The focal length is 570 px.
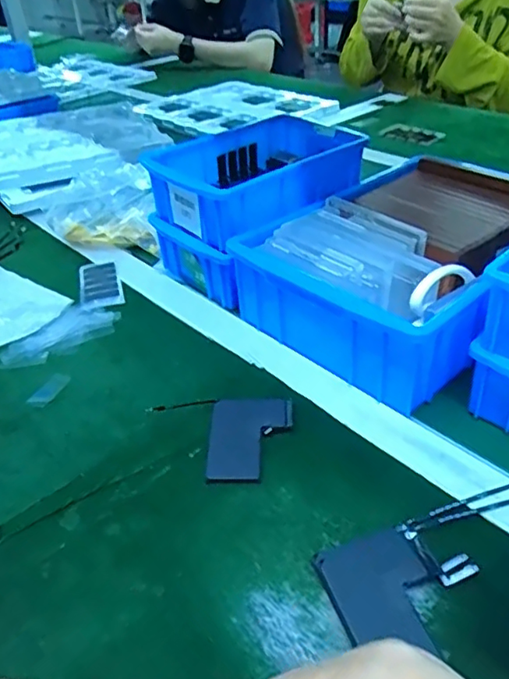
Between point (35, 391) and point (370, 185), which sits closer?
point (35, 391)

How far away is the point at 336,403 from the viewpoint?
0.439 meters

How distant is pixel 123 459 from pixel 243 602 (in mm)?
135

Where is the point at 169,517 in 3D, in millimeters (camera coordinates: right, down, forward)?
(-54, 112, 362)

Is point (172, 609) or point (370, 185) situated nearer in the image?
point (172, 609)

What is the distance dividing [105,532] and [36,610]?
0.056 m

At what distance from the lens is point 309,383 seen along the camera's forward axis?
456 mm

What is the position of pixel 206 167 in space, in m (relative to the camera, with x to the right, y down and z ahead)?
(-0.052, -0.185, 0.612)

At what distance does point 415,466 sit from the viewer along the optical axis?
38.4 centimetres

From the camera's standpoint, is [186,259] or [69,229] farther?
[69,229]

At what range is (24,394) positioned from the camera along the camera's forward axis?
1.533ft

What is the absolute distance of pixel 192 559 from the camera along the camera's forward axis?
33.4 cm

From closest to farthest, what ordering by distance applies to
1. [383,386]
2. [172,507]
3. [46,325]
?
[172,507] → [383,386] → [46,325]

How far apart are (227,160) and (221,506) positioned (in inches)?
15.82

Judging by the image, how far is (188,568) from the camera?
1.083 feet

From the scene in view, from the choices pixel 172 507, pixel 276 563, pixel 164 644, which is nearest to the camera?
pixel 164 644

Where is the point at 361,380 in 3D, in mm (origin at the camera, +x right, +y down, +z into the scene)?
(82, 31, 439)

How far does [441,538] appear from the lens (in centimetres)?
33.4

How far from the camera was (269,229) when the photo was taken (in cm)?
51.4

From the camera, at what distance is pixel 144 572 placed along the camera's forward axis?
32.9 cm

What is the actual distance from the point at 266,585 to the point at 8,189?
2.223 ft

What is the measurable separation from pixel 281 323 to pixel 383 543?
0.217 meters

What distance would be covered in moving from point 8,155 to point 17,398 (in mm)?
565
